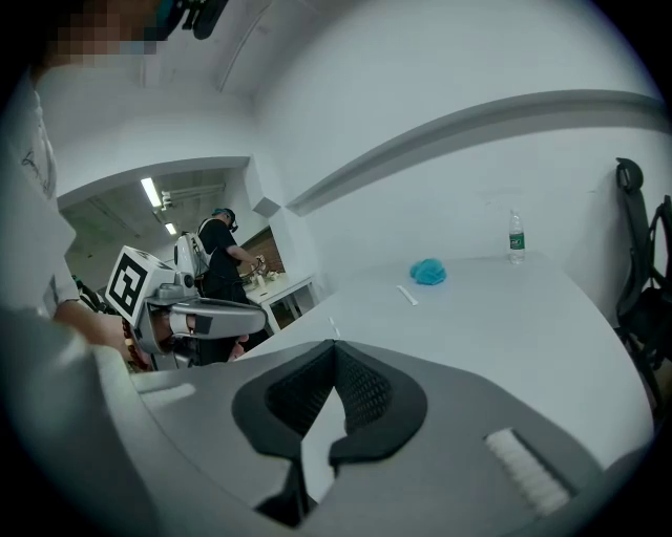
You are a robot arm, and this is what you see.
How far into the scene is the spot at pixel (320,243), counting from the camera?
About 1.555m.
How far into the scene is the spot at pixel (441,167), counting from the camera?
About 0.712m.
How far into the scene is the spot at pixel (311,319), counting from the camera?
About 0.633m.
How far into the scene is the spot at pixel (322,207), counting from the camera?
About 1.384m.
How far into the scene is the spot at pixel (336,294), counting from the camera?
About 0.825m.
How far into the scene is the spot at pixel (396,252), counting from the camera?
About 1.070m.
